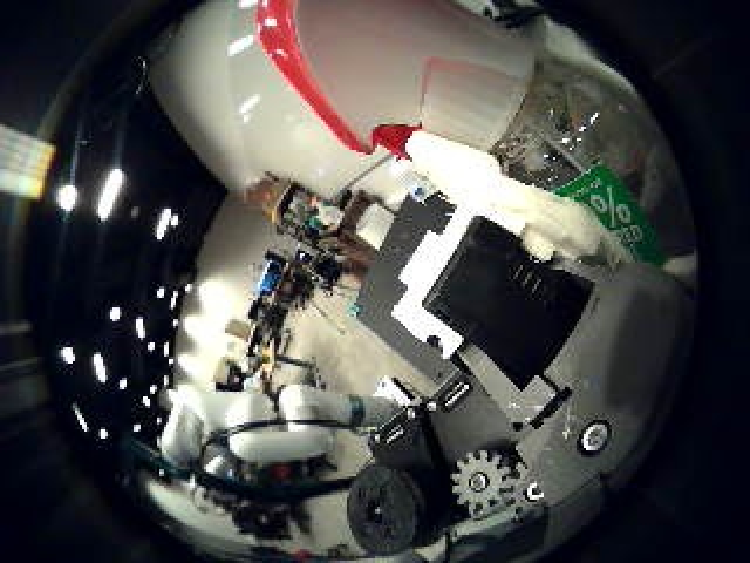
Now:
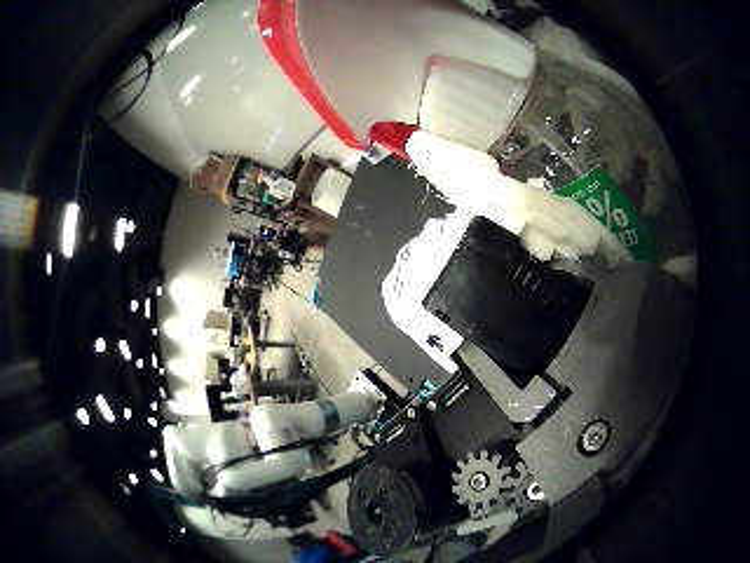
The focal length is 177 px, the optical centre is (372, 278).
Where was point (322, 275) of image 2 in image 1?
[363, 291]
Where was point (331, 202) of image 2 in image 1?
[373, 235]
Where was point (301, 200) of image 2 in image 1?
[346, 228]
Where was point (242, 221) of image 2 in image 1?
[282, 243]
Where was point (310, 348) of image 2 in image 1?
[327, 371]
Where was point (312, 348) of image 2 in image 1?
[330, 371]
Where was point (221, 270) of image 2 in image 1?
[253, 284]
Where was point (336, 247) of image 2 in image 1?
[376, 271]
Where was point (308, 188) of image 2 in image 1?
[353, 219]
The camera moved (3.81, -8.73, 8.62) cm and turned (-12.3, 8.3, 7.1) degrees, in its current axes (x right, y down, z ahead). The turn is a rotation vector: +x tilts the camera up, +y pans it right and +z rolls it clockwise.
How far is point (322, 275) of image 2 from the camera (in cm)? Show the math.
Same point in image 1: (363, 291)
Lens distortion: small
Without the rotation = (363, 291) rotated by (12.3, -8.3, -7.1) degrees = (336, 255)
Disparity in y = 255 - 275 = -20 px
Pixels from centre = 255 - 278 = -23 px
Depth = (focal length · move down - pixels from centre · move ahead) / disparity = (177 · (-8.73) - (-23) · 8.62) / (-20) = (-1545.21 - (-198.26)) / (-20) = -1346.95 / (-20) = 67.3 cm
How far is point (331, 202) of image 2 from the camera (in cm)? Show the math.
Same point in image 1: (373, 235)
Lens distortion: small
Without the rotation = (373, 235) rotated by (12.3, -8.3, -7.1) degrees = (338, 193)
Disparity in y = 193 - 202 = -9 px, too small to triangulate
Depth ≈ 106.9 cm
